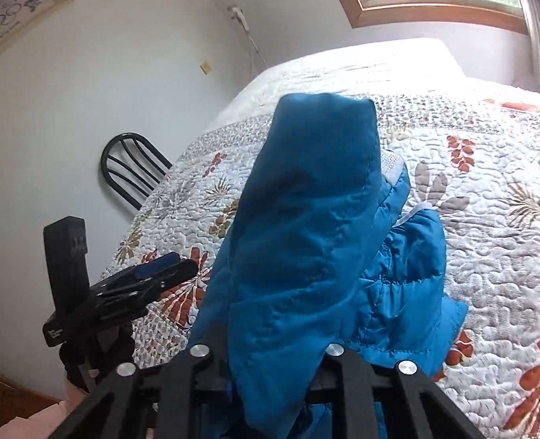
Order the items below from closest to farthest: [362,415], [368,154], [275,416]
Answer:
[362,415]
[275,416]
[368,154]

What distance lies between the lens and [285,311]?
8.0cm

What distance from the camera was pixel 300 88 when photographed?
29.55 inches

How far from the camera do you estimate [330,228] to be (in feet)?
0.283

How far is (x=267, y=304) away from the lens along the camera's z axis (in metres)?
0.082

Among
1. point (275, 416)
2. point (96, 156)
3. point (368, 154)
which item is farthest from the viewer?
point (96, 156)

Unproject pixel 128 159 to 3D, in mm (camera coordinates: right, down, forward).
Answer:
(-752, -338, 1132)

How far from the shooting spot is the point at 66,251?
0.158 metres

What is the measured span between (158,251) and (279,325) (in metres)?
0.514

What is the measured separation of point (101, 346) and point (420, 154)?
492 millimetres

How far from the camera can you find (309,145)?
3.66 inches

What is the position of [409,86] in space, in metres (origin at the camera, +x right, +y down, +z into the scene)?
(0.352, -0.345, 0.480)

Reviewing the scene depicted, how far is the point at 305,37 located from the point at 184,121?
108.8 centimetres

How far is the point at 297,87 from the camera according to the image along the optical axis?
0.775 metres

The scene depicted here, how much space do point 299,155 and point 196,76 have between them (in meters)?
1.750

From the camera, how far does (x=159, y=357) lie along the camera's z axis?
0.318 m

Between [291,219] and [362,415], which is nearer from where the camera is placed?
[362,415]

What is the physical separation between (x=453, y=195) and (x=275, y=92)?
2.464 ft

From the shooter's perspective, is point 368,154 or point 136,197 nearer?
point 368,154

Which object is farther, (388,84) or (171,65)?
(171,65)

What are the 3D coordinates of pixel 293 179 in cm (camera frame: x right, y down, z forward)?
(0.9, -1.5, 9.4)

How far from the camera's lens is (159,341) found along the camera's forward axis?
0.343 meters

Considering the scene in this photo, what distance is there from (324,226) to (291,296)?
2.8cm
